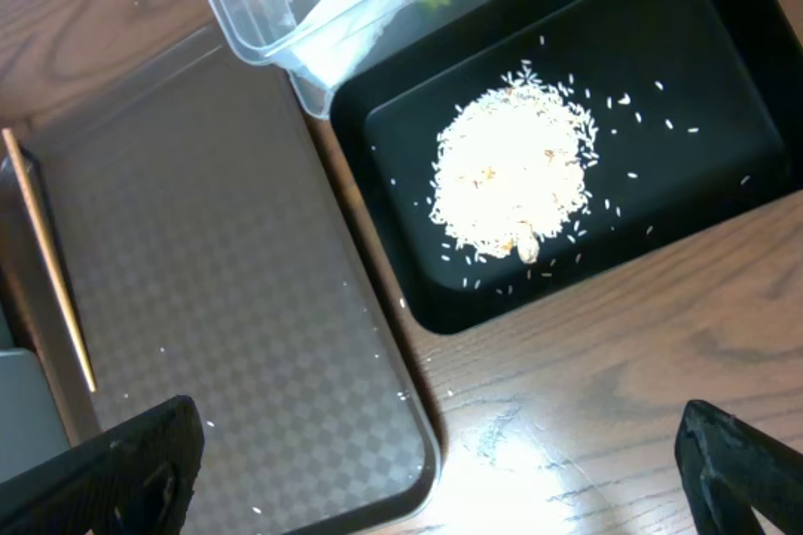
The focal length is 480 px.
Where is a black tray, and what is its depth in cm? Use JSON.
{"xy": [716, 46], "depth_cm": 31.0}
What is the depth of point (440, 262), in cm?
35.3
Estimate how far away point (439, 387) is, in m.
0.354
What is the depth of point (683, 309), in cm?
31.6
